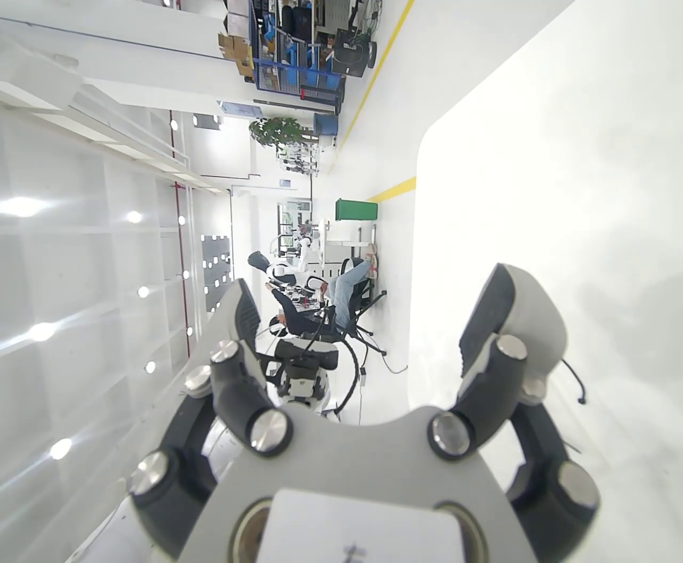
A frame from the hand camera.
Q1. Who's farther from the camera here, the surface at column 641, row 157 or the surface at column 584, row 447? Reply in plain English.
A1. The surface at column 584, row 447 is further away.

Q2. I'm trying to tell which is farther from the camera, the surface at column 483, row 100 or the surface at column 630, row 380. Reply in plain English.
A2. The surface at column 483, row 100, by depth.

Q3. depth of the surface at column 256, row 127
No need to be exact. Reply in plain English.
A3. About 487 centimetres.

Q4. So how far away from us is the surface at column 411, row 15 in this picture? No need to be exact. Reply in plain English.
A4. Approximately 201 centimetres.

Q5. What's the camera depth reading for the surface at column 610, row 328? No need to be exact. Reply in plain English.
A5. Roughly 18 centimetres.

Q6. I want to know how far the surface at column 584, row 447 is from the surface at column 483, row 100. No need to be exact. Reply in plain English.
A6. They're about 40 centimetres apart.

